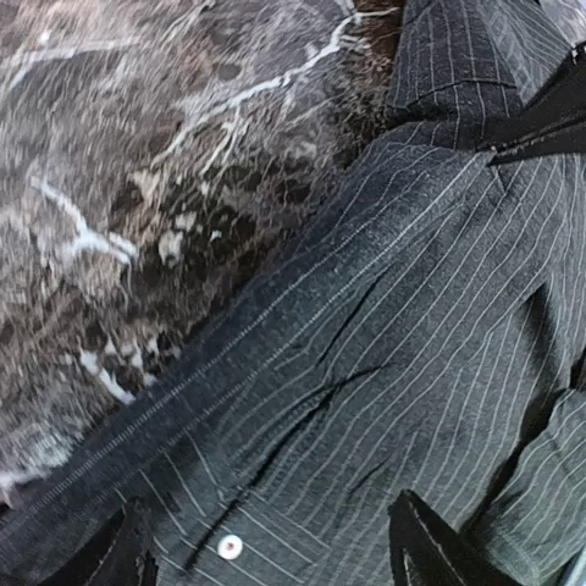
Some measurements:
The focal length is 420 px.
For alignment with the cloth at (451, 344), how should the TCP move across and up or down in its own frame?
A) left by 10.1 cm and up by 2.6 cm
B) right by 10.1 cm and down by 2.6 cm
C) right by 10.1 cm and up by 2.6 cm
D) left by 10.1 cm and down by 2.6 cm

B)

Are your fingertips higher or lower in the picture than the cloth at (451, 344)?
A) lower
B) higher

A)

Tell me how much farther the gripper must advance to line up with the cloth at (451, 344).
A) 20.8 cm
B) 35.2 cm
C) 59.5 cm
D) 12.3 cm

D)

